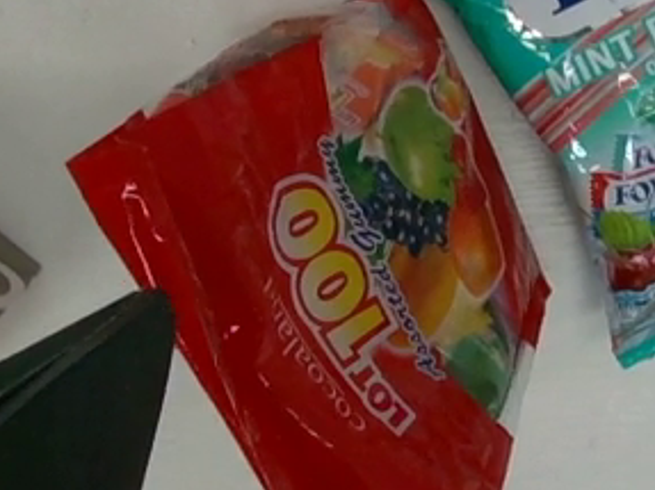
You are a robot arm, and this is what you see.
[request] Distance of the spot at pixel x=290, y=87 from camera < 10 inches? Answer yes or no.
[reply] yes
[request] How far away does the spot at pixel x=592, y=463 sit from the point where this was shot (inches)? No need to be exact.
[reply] 15 inches
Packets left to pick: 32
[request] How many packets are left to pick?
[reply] There are 32 packets left to pick.
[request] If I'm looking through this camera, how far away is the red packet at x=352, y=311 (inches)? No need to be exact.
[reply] 8 inches
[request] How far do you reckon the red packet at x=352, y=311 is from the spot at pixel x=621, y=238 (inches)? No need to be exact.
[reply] 5 inches
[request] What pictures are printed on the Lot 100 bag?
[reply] It is printed with colourful fruit, including dark grapes and a green fruit.
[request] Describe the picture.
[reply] A red bag of Lot 100 assorted gummy candy lies on a white surface, with a teal and red mint packet at the right and a dark pointed gripper part at the lower left.
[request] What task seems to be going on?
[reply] Probably picking up candy bags
